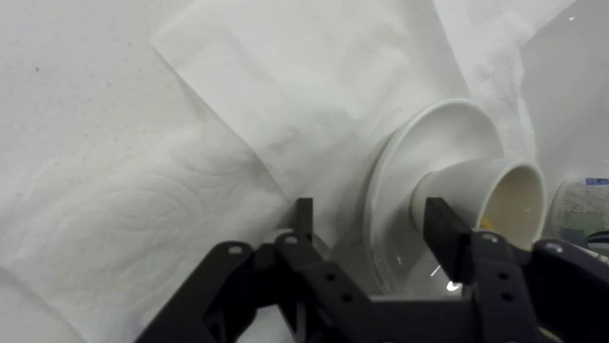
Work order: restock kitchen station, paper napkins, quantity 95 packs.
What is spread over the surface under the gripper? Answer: White paper towels or napkins are spread over a pale surface.
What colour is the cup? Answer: White
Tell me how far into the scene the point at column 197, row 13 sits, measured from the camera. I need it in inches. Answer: 4.9
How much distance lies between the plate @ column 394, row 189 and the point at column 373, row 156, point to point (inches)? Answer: 0.9
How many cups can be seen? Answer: There is one cup.
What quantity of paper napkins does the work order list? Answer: 95 packs
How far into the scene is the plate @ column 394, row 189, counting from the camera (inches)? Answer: 7.5
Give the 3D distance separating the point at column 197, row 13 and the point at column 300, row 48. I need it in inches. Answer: 1.7
